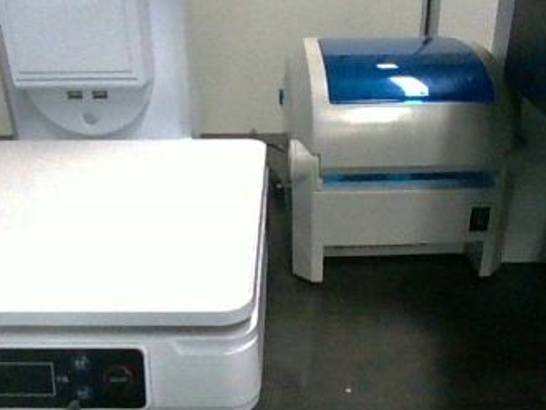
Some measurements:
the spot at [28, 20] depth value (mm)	612
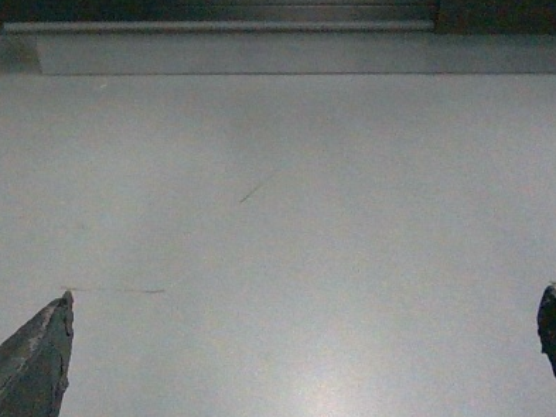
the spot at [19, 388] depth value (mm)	78
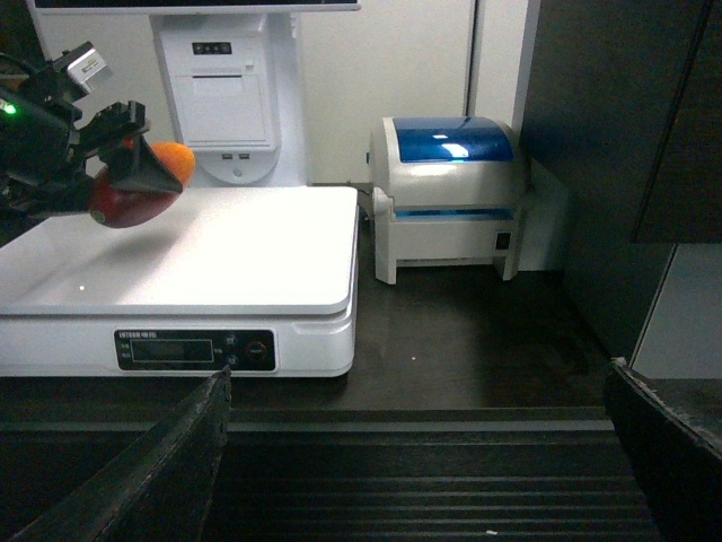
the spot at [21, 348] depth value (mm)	376
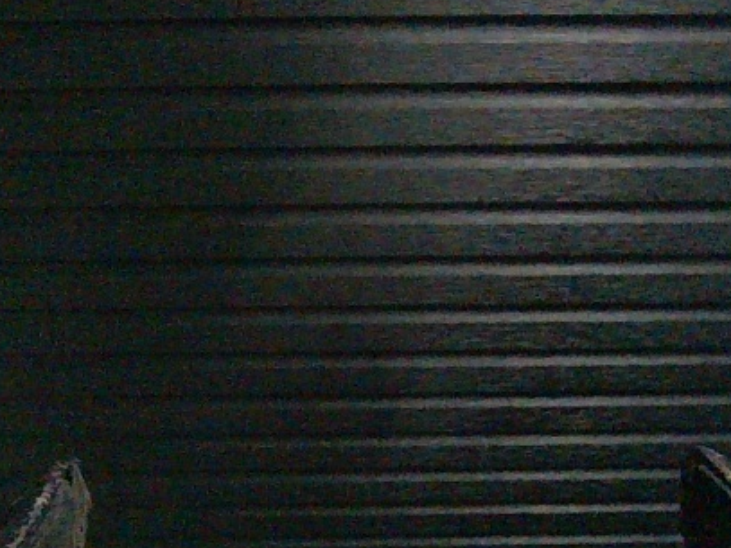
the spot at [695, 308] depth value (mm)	308
